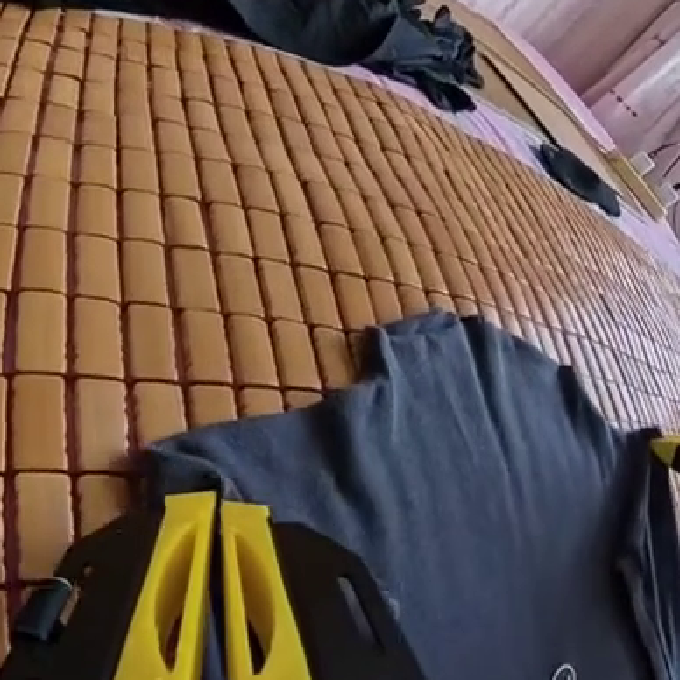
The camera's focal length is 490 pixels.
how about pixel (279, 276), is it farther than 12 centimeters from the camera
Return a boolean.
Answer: True
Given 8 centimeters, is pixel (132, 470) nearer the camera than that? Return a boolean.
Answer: False
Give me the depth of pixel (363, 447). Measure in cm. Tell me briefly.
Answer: Roughly 21.9 centimeters.
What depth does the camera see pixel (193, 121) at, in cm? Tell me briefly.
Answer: 30.8 centimeters or so.
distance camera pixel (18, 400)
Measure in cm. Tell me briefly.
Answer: 15.0 centimeters or so.
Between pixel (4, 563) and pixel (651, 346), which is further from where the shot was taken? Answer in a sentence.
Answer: The farther one is pixel (651, 346).
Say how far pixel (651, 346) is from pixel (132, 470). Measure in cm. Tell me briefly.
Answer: About 62.3 centimeters apart.
